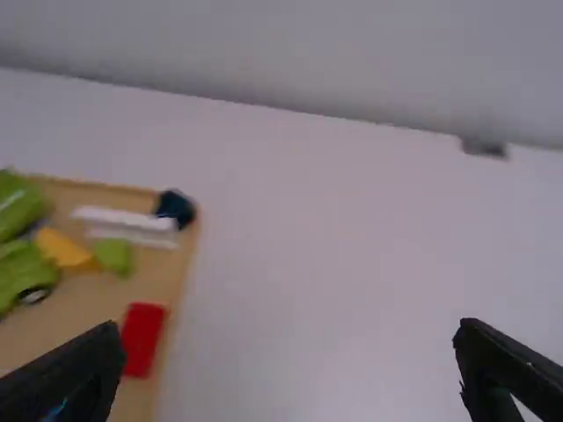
1. Sideways move to line up with the red brick near (x=142, y=338), please.
Left 13.4 cm
2. Is the red brick near (x=142, y=338) beyond where the jaws end up after a 21 cm advance along their pointing direction?
No
